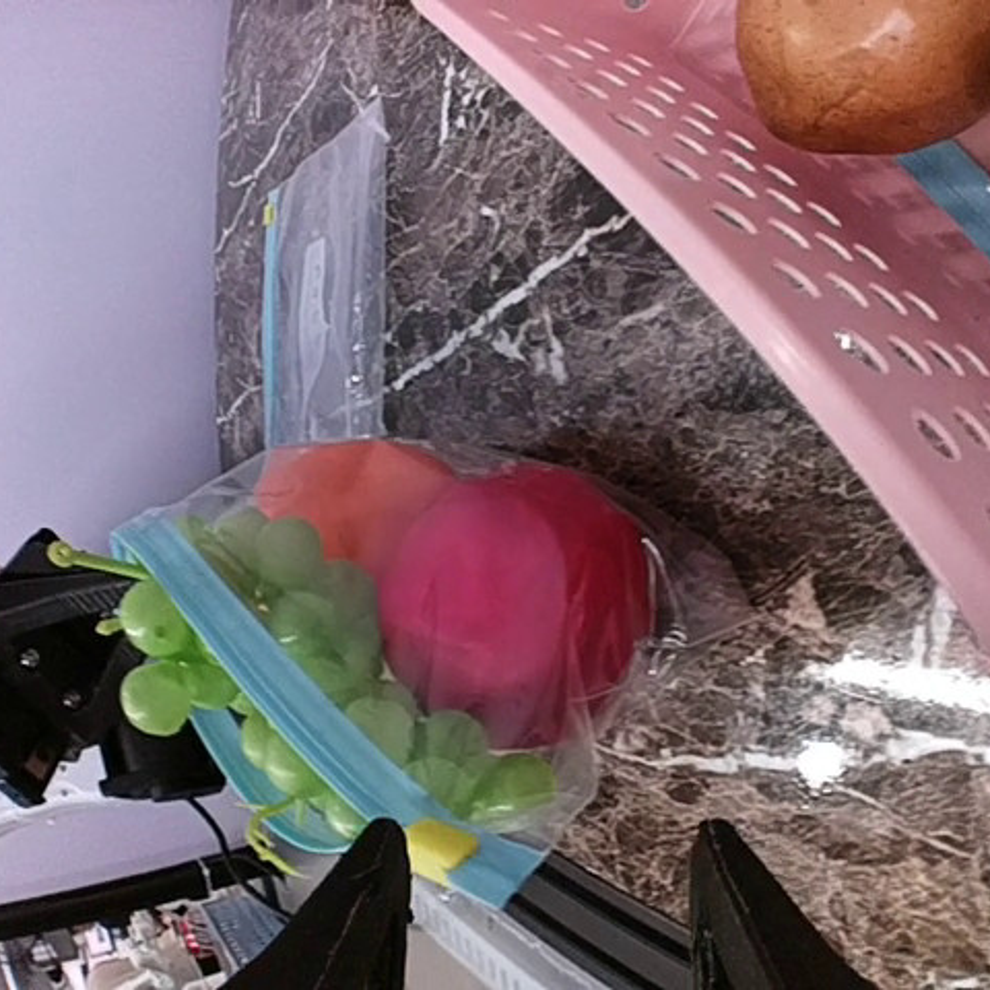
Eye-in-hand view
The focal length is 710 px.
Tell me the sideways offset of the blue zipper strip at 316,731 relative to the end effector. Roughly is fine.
For the blue zipper strip at 316,731: 5 cm to the left.

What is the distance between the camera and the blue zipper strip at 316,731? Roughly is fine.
Looks like 14 cm.

